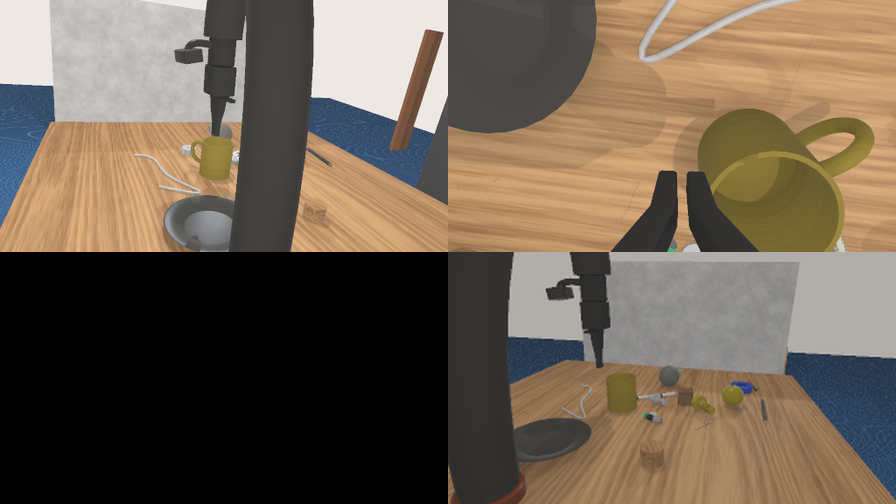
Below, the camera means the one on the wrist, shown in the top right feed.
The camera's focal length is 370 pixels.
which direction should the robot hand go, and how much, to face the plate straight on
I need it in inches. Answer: Left: 5.5 inches, up: 2.9 inches
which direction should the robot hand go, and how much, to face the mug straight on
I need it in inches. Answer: Right: 3.0 inches, down: 2.2 inches
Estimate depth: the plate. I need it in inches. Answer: 10.4 inches
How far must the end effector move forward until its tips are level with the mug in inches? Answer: 4.5 inches
